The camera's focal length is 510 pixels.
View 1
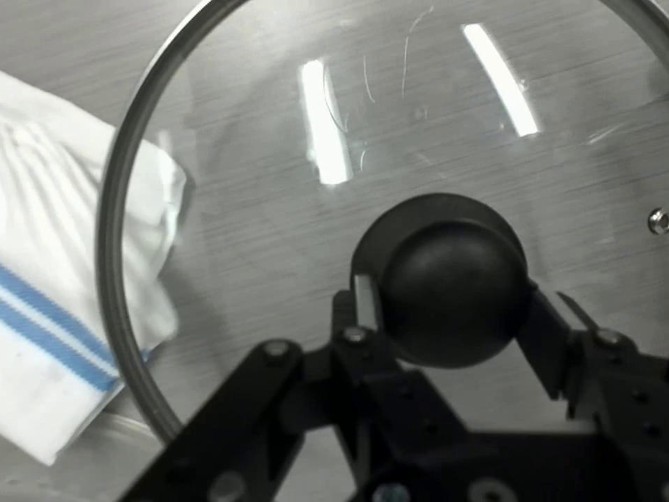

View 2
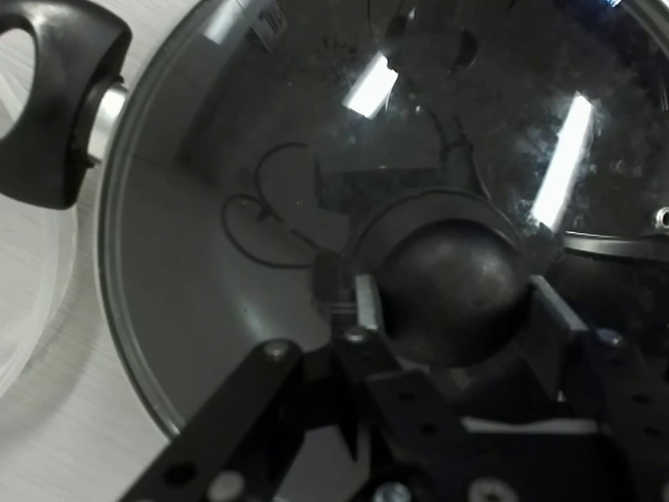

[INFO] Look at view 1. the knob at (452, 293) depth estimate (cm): 15
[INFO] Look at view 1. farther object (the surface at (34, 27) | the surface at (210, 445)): surface at (34, 27)
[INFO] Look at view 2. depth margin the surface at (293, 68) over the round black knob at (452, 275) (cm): 4
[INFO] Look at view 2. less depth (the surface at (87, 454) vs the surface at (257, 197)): surface at (257, 197)
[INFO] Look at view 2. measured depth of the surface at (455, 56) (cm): 19
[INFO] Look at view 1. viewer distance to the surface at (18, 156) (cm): 27
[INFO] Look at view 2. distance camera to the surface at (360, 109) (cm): 20
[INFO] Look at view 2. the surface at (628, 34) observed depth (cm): 19
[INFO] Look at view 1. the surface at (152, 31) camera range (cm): 26
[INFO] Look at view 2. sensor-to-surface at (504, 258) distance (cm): 15
